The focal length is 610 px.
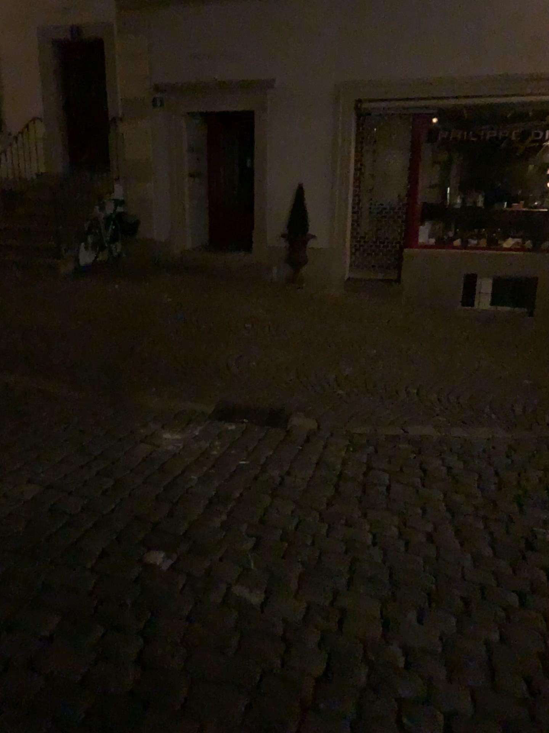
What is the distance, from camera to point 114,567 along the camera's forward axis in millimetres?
2322

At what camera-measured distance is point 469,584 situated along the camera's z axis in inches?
96.1

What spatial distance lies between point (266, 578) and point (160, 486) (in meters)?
0.90

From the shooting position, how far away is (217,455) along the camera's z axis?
3535 millimetres

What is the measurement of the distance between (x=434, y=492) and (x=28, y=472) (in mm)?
2108

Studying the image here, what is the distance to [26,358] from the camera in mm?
4996

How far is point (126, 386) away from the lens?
4551mm

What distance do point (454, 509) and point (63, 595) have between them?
6.30 feet

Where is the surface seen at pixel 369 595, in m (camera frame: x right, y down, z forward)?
(0.36, 0.90, 2.31)

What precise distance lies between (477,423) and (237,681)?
3160mm

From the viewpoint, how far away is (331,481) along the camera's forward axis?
3.34 m

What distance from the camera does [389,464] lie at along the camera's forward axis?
11.9 feet

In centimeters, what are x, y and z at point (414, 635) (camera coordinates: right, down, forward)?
(49, 95, 210)

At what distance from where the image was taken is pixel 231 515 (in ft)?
9.33

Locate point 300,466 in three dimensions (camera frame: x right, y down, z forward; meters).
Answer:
(0.15, 0.62, 3.50)

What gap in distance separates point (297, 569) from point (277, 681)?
618 millimetres

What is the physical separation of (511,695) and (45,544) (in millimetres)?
1750

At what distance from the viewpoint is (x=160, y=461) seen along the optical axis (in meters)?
3.36
